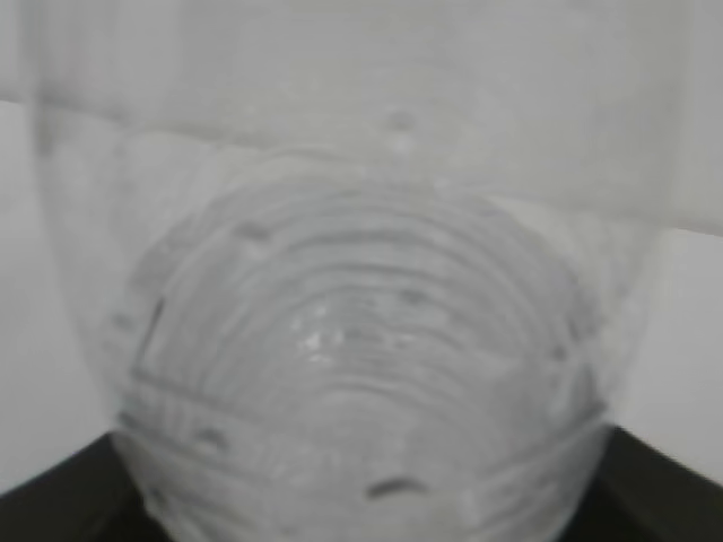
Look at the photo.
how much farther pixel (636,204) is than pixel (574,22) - 6.0 centimeters
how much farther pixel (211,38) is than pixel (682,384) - 14.8 centimeters
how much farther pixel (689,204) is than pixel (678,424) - 13.8 centimeters
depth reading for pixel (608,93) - 37.5 centimeters
